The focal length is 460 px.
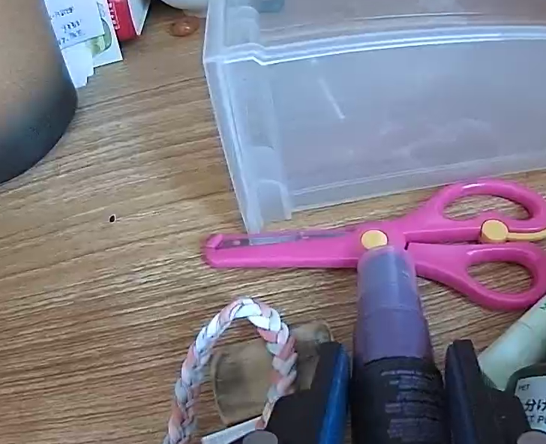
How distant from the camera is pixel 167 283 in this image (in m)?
0.170

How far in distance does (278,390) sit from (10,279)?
0.450 feet

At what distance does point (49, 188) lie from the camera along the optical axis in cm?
21.6

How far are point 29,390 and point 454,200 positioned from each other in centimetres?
18.3

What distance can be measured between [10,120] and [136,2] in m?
0.128

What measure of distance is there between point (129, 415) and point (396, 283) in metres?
0.098

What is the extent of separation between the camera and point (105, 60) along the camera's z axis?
0.283 m

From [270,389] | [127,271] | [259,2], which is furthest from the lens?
[259,2]

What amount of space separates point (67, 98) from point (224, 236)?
0.138m

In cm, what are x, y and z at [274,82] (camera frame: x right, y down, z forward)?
(-0.1, -3.9, 12.6)

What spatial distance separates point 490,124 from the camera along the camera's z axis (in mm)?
152

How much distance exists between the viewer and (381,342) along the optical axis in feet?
0.366

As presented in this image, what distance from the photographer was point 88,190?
0.689 ft

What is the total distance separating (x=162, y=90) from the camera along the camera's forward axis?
0.830 ft

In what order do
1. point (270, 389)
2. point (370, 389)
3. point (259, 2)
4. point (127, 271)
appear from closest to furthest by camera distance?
point (370, 389) → point (270, 389) → point (127, 271) → point (259, 2)

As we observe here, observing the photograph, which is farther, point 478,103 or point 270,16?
point 270,16

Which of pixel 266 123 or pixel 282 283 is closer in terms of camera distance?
pixel 266 123

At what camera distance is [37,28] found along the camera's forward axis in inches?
7.70

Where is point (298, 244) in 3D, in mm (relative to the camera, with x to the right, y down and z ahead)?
(9, 8, 163)

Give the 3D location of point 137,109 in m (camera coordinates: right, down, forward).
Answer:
(-0.078, -0.061, 0.245)

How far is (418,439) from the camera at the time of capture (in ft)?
0.281

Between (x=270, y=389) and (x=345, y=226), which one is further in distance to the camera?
(x=345, y=226)

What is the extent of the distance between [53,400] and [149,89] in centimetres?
17.6
